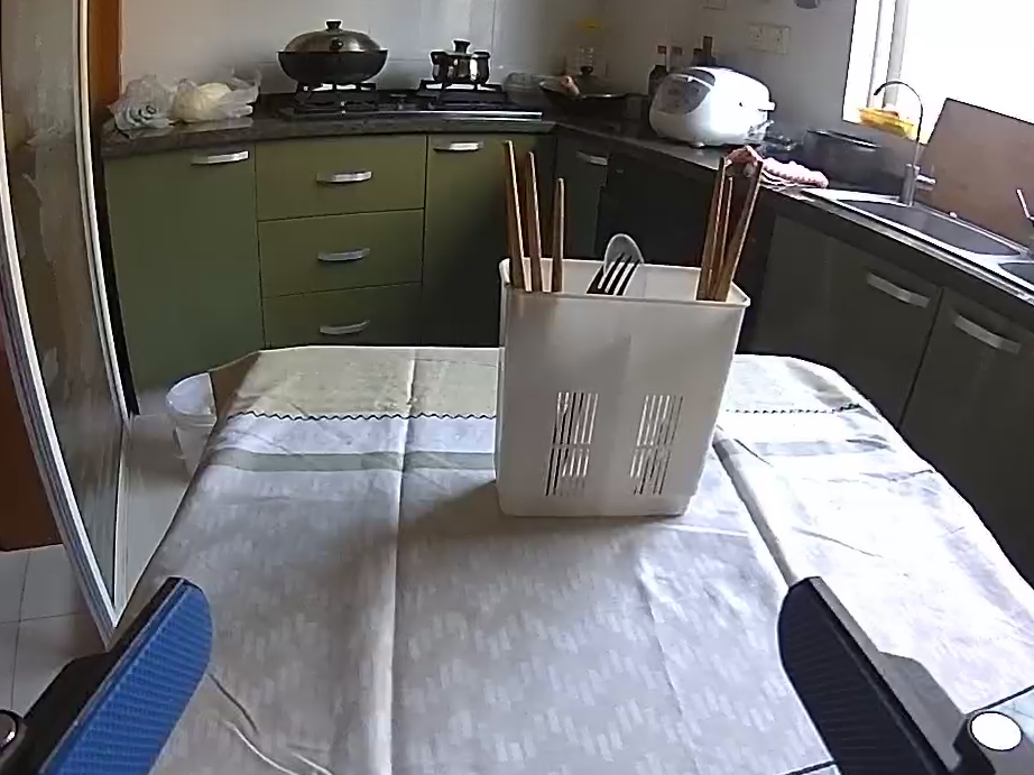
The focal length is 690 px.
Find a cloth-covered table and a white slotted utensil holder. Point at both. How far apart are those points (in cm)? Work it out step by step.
Cloth-covered table: pixel (500, 671), depth ≈ 33.7 cm
White slotted utensil holder: pixel (618, 395), depth ≈ 40.5 cm
Offset in the image plane ≈ 15.9 cm
Depth offset = 40.5 − 33.7 = 6.8 cm
Distance = √(offset in the image plane² + depth offset²) = √(15.9² + 6.8²) = 17.3 cm
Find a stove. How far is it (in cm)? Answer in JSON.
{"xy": [408, 99], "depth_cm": 194.4}
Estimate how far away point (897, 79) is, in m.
1.51
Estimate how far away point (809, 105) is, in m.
1.69
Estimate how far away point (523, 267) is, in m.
0.38
